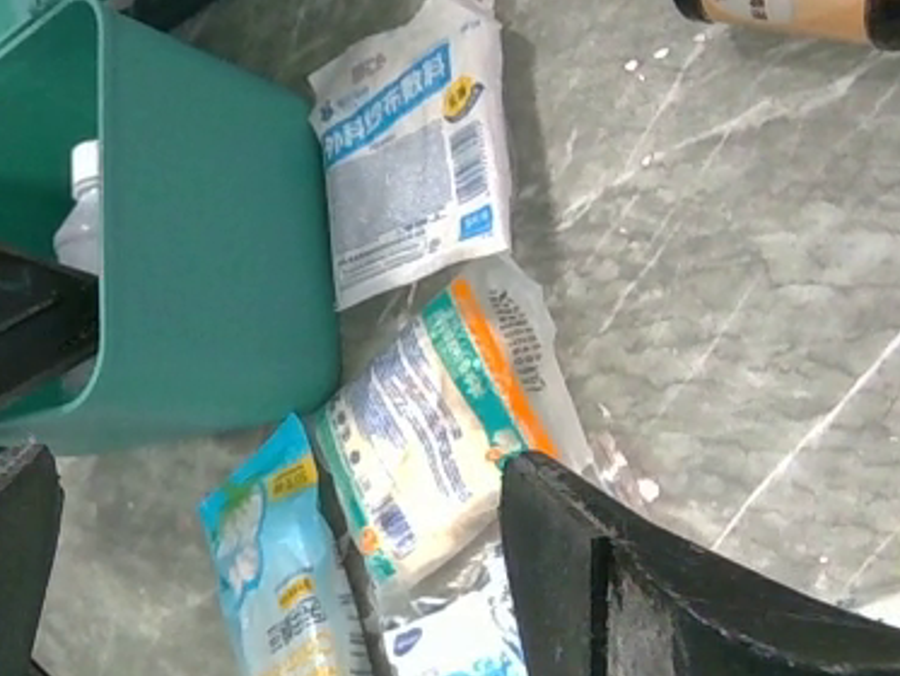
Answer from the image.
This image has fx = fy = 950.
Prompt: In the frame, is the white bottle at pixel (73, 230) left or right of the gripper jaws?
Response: left

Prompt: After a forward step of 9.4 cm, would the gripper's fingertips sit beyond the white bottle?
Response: no

